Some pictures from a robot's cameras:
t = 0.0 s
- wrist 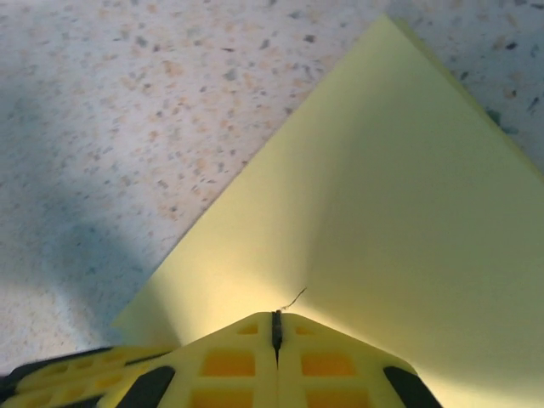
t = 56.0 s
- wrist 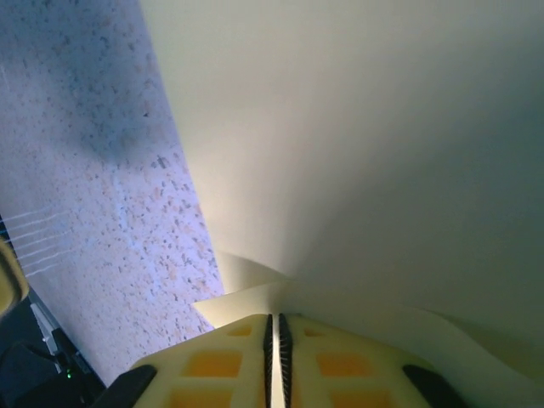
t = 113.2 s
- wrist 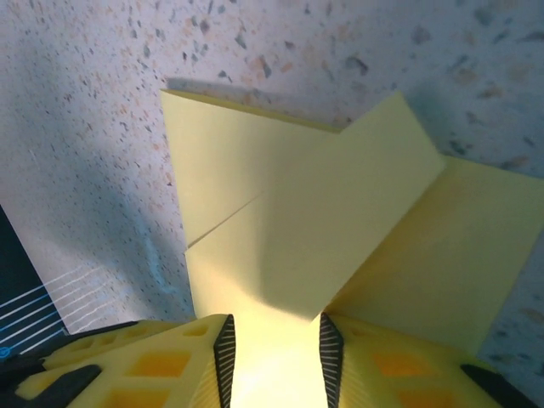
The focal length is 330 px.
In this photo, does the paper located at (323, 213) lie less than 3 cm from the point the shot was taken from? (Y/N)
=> N
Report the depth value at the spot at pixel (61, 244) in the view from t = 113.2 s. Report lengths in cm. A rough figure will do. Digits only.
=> 30
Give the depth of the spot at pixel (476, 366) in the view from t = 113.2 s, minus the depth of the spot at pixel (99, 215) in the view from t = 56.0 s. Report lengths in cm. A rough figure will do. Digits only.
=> -11
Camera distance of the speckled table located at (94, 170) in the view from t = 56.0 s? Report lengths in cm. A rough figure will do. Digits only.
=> 16
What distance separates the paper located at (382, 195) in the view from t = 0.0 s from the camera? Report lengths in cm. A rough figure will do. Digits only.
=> 8
